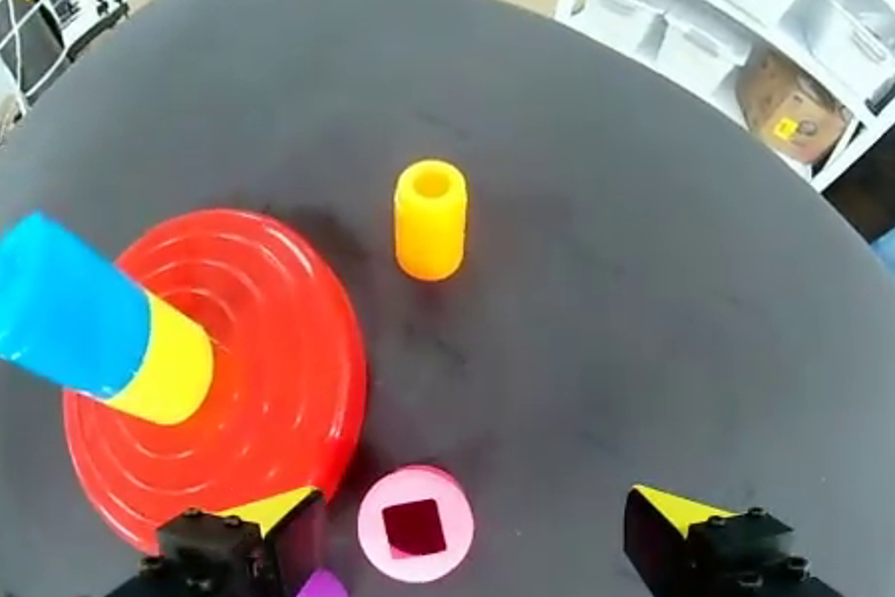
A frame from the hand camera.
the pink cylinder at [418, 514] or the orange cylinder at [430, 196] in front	The pink cylinder.
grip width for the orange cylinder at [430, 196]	28 millimetres.
